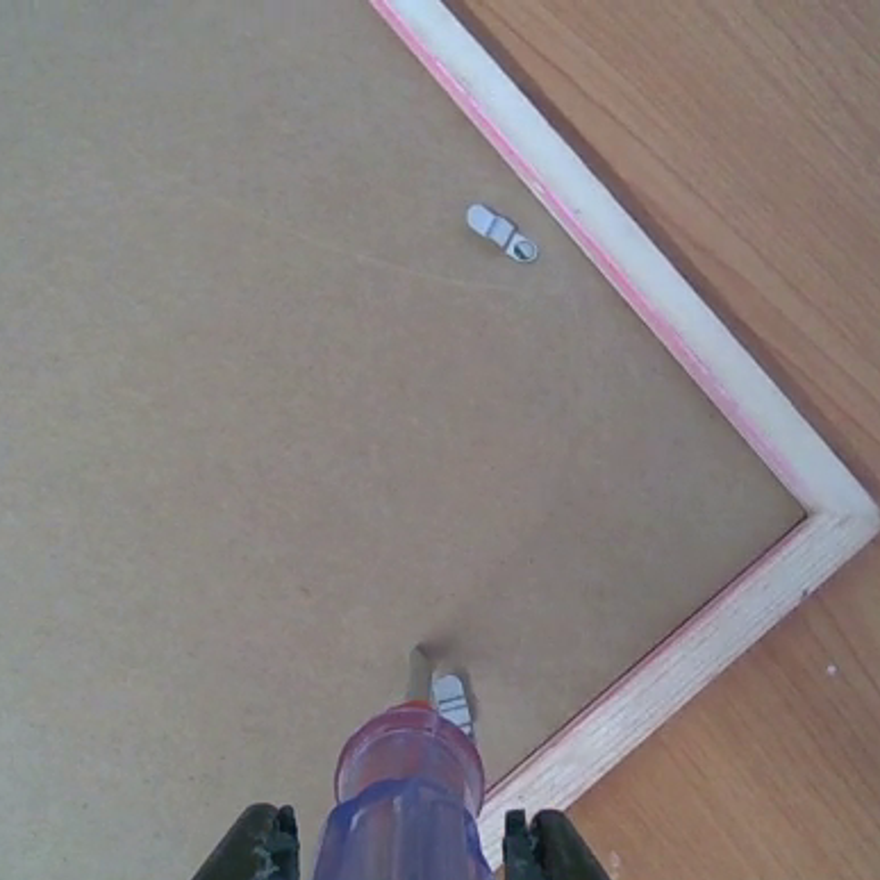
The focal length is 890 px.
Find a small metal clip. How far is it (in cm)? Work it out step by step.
Location: (485, 221)
Edges: (468, 208), (535, 256)
Size in pixels = sqrt((535 - 468)^2 + (256 - 208)^2) = 82 px
Actual size: about 2.4 cm
Distance = focal length * actual size / size in pixels = 890 * 2.4 / 82 = 26.0 cm
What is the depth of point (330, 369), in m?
0.254
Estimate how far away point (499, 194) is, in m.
0.267
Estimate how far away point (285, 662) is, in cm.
24.2
